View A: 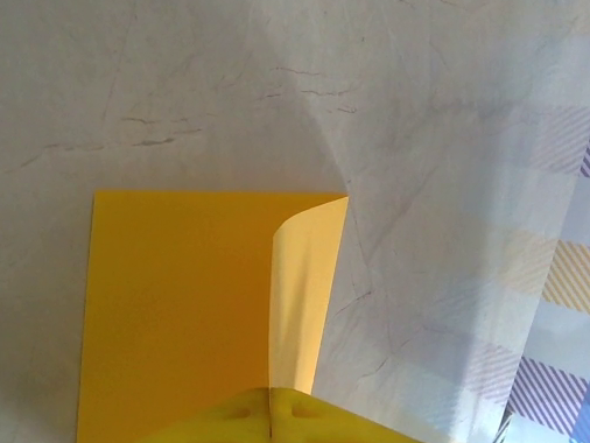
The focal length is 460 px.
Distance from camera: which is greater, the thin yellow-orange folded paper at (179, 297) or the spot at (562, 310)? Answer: The spot at (562, 310).
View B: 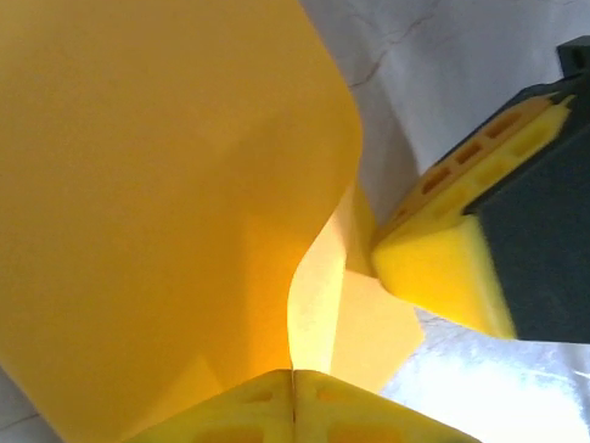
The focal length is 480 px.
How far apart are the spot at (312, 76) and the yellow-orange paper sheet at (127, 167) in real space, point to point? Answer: Around 5.5 centimetres.
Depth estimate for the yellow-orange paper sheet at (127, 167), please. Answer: Around 9.8 centimetres.
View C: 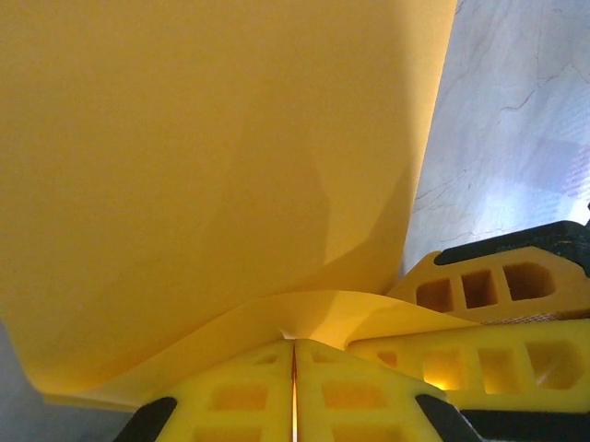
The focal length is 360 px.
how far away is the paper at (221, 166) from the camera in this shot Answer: Around 6.1 centimetres.
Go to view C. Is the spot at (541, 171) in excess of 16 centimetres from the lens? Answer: Yes.
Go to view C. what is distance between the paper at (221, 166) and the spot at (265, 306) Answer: Around 3.5 centimetres.
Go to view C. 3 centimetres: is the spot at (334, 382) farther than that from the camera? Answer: Yes.
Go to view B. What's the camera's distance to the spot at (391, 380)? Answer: Around 15.1 centimetres.
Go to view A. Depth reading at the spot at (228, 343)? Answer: Around 11.7 centimetres.
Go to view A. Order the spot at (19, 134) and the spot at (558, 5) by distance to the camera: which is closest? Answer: The spot at (19, 134).
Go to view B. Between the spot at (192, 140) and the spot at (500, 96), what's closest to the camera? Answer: The spot at (192, 140).
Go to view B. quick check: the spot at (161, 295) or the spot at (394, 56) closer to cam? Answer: The spot at (161, 295).
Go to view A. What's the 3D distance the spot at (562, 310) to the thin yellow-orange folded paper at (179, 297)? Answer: Around 67.3 centimetres.
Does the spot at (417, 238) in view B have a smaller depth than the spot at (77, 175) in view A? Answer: No.
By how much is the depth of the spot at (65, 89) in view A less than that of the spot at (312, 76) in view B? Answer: 4.7 centimetres.
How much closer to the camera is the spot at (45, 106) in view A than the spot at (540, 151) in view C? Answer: 10.5 centimetres.
